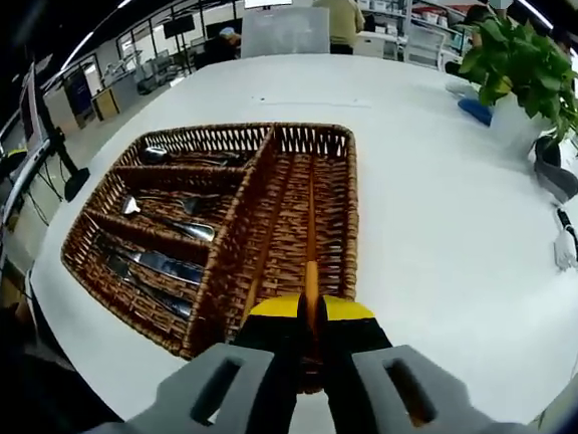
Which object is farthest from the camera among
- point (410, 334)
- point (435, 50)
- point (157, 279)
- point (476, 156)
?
point (435, 50)

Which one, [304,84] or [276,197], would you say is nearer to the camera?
[276,197]

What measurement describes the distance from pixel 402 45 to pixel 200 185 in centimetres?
284.7

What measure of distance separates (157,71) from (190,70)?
1.067 metres

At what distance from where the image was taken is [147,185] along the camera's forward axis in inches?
9.91

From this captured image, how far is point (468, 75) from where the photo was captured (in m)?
0.266

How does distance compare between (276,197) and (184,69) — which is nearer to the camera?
(276,197)

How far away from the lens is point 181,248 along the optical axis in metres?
0.168

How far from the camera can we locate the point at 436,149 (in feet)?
0.875

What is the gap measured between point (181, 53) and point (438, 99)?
5.206m

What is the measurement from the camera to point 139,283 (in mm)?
177

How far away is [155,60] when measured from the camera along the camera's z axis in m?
3.202

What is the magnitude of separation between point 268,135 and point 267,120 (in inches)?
6.11

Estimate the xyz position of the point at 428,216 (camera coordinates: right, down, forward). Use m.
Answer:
(0.152, 0.001, 0.195)

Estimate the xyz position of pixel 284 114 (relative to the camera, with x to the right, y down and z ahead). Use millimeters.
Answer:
(-11, -192, 365)

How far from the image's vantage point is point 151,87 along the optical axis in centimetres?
351.2

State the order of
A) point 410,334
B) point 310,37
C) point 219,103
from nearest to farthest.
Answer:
point 410,334 < point 219,103 < point 310,37

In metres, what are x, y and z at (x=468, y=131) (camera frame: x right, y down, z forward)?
(0.377, -0.179, 0.302)

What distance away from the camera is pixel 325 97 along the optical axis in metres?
0.401

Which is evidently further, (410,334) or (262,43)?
(262,43)

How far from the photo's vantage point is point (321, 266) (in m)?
0.176

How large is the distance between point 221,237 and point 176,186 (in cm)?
13.6

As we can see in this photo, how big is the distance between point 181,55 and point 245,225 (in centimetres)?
531.8
